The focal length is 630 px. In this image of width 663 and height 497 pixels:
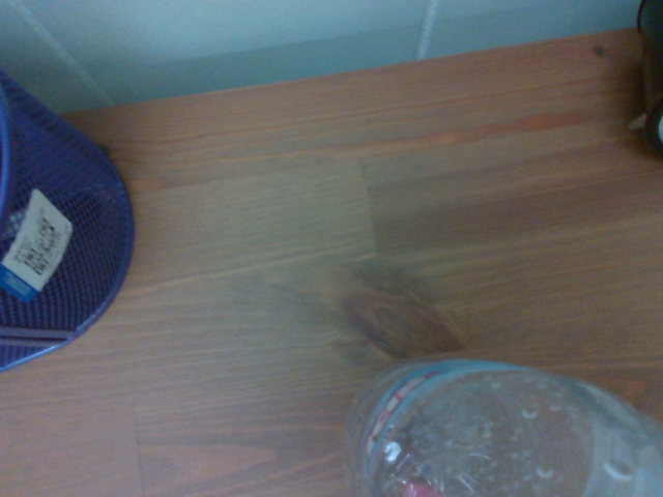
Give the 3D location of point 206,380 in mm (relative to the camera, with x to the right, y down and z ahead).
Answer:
(-55, 60, 273)

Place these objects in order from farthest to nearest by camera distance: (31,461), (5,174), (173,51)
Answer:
(173,51)
(31,461)
(5,174)

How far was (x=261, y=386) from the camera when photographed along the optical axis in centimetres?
27.3

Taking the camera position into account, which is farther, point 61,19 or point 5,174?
point 61,19

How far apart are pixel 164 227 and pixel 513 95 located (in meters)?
0.171

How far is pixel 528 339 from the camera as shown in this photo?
0.277m

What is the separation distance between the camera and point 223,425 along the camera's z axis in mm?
271

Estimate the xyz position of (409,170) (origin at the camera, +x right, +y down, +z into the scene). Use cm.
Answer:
(3.5, -3.3, 28.8)

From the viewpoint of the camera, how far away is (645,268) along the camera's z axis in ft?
0.926

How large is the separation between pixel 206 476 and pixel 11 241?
5.28 inches

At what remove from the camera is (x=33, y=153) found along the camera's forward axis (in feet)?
0.658

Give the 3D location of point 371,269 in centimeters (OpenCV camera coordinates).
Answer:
(1.7, 1.2, 28.1)

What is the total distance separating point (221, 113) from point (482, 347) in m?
0.159

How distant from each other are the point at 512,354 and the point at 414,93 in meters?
0.127

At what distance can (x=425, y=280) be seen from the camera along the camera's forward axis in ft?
0.920

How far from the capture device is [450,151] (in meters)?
0.290

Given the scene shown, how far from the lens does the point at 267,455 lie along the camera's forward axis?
0.883ft

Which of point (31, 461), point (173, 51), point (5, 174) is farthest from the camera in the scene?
point (173, 51)

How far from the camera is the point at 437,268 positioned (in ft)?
0.922

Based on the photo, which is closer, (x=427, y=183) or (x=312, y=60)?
(x=427, y=183)

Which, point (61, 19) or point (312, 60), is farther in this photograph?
point (312, 60)

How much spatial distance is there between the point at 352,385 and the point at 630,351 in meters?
0.122

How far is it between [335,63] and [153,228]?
139mm
